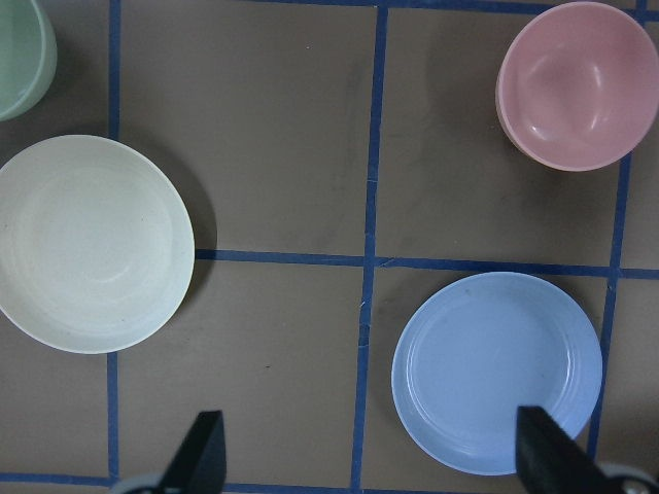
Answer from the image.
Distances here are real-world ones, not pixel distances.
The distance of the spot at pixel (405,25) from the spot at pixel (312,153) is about 15 cm.
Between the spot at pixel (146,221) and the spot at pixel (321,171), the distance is 17 cm.
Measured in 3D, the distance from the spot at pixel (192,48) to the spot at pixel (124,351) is 30 cm.
